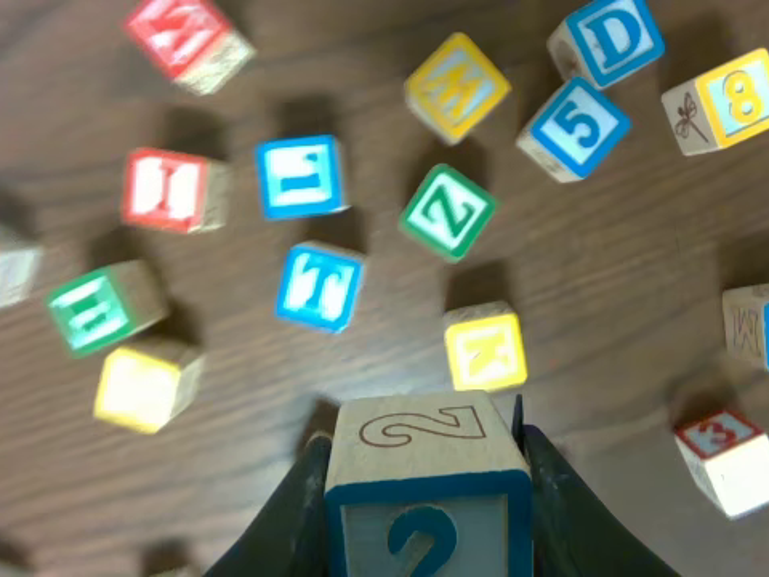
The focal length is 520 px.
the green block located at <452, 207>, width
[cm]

3.0

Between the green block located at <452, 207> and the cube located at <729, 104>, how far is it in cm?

11.7

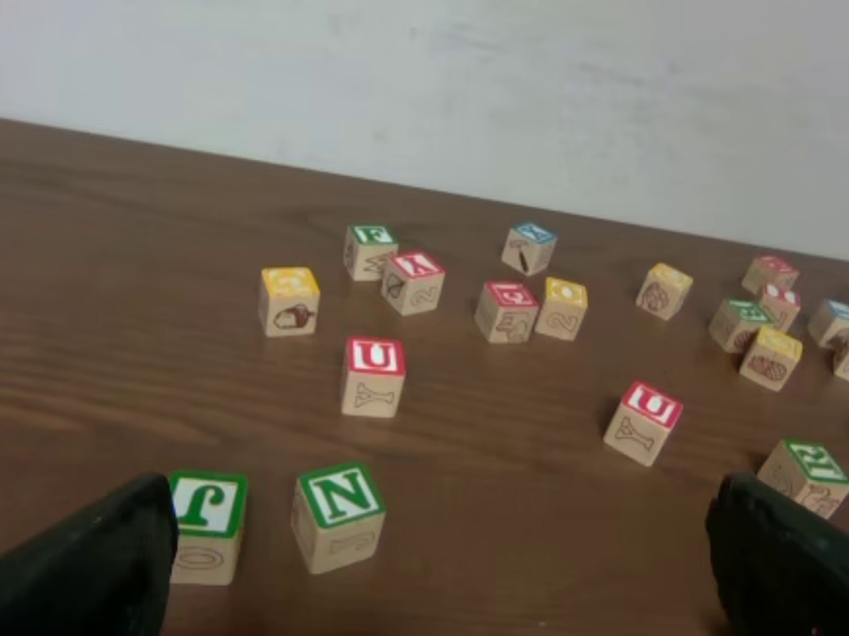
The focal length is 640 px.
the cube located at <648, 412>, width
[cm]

2.8

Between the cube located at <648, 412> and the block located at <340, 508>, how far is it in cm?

18.4

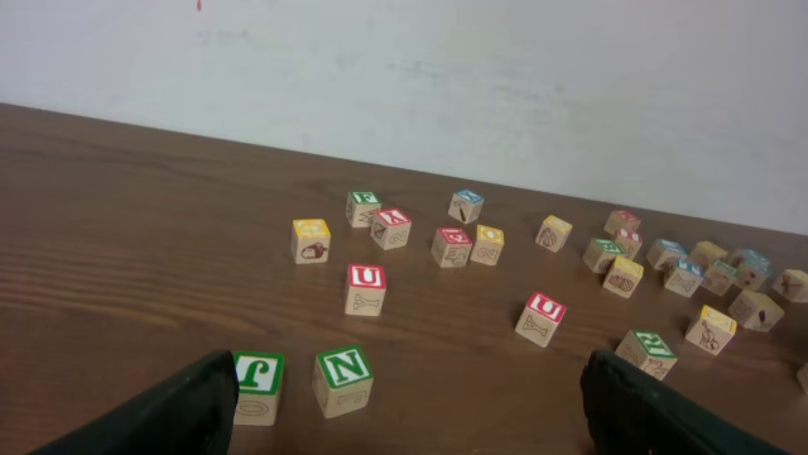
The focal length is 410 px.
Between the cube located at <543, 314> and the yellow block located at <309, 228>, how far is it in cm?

22.1

